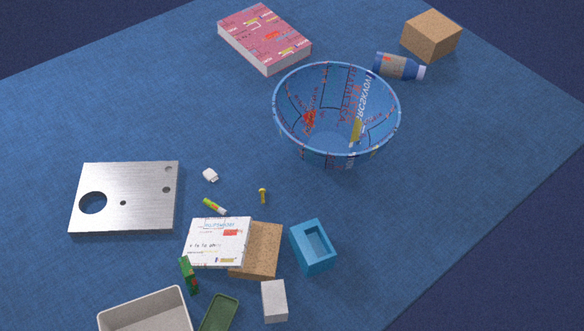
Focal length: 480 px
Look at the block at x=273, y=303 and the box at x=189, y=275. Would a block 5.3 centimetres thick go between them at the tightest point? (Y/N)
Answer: Y
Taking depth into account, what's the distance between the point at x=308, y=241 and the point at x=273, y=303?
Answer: 10.5 centimetres
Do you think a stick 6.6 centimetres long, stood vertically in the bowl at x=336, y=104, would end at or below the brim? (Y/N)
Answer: Y
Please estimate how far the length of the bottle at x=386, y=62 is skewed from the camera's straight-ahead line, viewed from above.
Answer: 77°
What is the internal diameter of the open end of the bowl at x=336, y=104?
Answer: 20.2 centimetres
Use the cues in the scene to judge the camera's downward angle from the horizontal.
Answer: 53°
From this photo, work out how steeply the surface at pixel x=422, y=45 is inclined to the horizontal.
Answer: 90°
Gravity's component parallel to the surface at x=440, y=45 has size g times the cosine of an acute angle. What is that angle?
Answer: 1°
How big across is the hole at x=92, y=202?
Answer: 4.5 centimetres
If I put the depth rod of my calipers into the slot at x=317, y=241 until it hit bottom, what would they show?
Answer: 2.0 centimetres
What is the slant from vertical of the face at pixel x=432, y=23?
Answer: 90°
